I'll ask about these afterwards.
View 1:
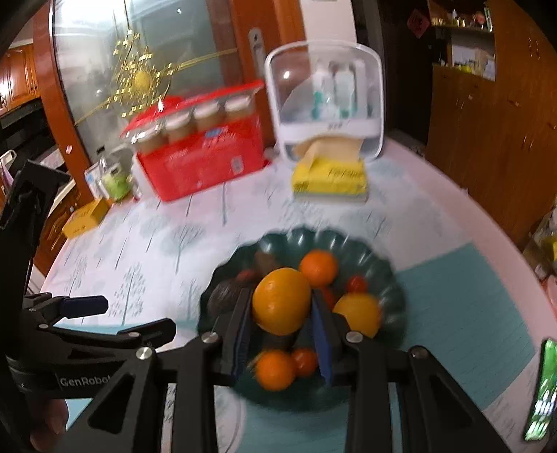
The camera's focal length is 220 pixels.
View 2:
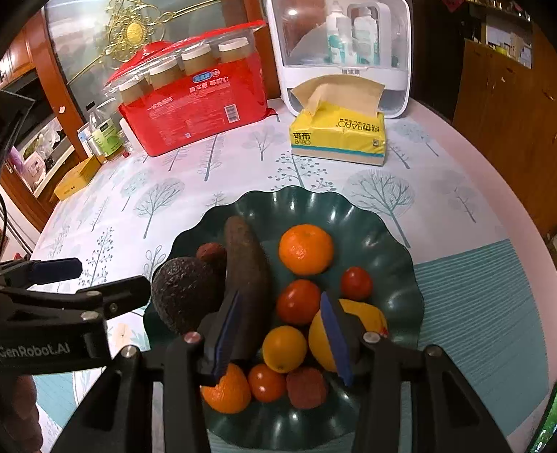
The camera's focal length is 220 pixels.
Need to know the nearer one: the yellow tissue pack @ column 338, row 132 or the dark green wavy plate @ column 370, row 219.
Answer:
dark green wavy plate
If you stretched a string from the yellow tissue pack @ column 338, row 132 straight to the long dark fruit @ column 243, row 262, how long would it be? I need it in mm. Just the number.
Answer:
206
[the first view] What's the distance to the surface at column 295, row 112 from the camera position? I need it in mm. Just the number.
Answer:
445
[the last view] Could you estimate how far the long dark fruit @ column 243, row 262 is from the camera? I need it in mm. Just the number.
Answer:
174
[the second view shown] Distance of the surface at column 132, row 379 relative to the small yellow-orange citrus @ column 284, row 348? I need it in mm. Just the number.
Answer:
102
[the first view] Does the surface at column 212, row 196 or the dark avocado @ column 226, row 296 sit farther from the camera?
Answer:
surface at column 212, row 196
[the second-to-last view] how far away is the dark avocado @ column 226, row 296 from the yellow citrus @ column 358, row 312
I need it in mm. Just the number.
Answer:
133
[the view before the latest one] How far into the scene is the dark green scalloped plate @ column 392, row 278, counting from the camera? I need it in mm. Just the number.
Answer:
232
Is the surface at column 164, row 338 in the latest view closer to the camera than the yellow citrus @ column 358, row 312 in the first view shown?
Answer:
Yes
